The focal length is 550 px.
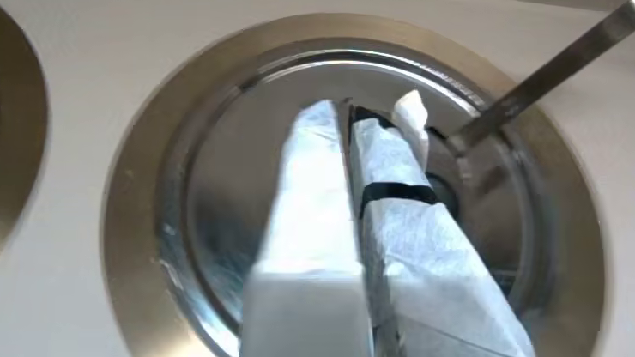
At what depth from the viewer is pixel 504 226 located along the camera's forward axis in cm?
33.0

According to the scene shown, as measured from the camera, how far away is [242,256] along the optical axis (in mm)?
310

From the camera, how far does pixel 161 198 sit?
0.316m

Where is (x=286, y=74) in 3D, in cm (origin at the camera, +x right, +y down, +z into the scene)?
(-2.1, -6.9, 36.5)

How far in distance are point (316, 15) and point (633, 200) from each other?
0.243 metres

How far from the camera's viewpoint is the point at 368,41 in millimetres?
386

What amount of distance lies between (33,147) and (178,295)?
0.130 meters

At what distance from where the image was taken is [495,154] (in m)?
0.358

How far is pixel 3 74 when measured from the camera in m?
0.342

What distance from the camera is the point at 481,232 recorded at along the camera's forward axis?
0.327 metres

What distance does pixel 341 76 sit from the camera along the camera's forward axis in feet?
1.214

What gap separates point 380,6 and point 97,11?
203mm

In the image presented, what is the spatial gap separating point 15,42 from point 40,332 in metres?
0.192

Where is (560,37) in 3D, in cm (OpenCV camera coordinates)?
(18.2, -10.6, 41.5)

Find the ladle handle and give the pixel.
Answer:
[556,64]
